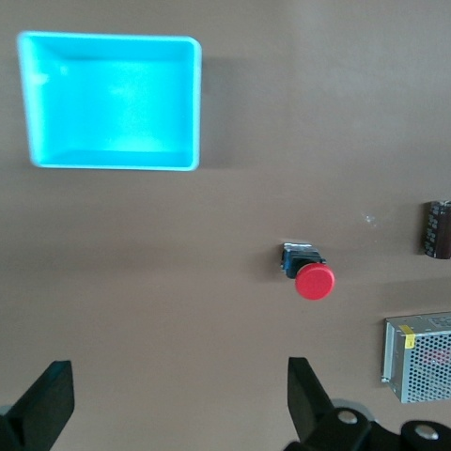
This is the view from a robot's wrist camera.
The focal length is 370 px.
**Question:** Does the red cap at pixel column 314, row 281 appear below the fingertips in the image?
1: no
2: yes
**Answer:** 1

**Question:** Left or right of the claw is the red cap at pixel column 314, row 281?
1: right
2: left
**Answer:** 1

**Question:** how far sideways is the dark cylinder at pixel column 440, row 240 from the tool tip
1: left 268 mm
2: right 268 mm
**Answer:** 2

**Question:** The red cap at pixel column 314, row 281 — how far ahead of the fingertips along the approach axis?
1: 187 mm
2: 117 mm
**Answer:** 1

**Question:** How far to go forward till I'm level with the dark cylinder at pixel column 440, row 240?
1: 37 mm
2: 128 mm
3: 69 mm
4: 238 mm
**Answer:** 4

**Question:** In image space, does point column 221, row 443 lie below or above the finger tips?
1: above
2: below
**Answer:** 2

